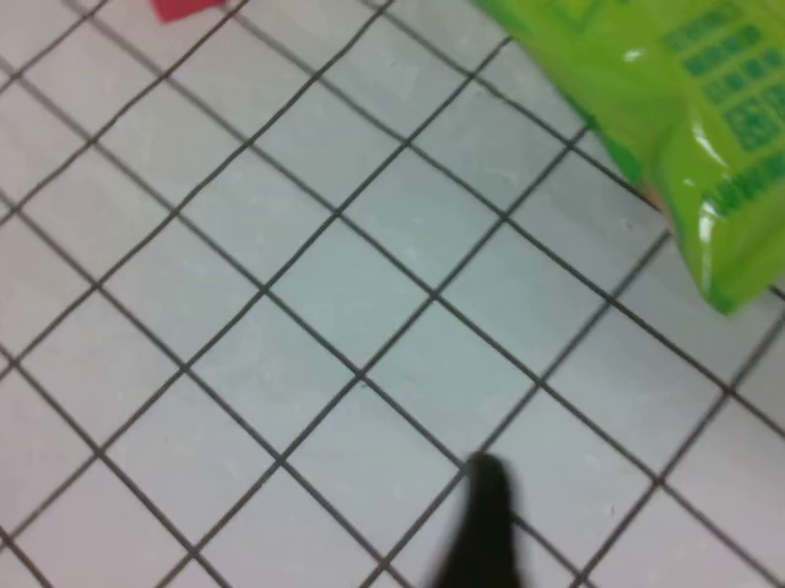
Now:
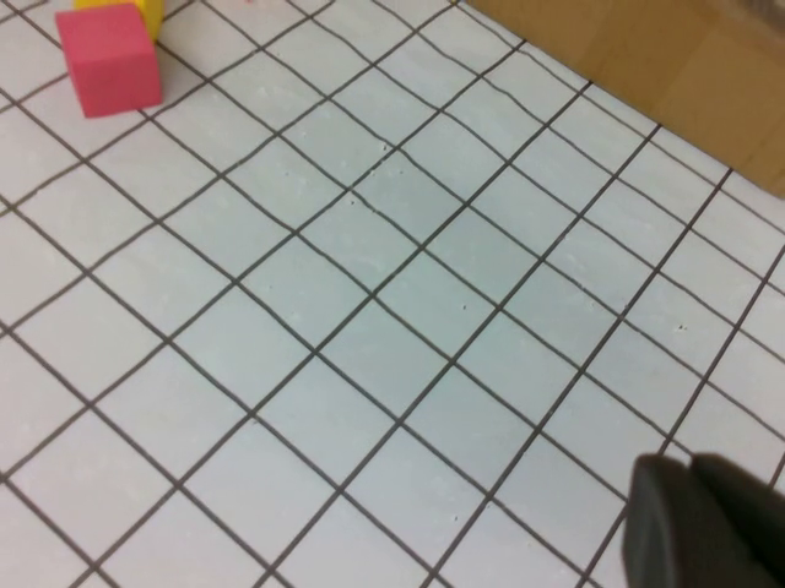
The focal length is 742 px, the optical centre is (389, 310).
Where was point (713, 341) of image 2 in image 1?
out of view
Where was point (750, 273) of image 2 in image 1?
out of view
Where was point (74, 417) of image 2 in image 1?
[170, 382]
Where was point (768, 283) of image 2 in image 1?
out of view
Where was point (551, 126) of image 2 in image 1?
out of view
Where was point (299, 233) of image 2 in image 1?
[412, 142]
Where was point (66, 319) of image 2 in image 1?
[156, 269]
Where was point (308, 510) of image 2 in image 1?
[429, 488]
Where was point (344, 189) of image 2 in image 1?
[467, 76]
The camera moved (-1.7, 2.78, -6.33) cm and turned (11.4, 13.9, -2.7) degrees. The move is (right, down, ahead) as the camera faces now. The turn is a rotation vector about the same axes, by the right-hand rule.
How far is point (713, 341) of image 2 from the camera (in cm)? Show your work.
In image 1: out of view, so can't triangulate
Estimated depth ≈ 36.8 cm
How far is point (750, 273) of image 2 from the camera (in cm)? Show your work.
In image 1: out of view, so can't triangulate
Estimated depth ≈ 39.4 cm
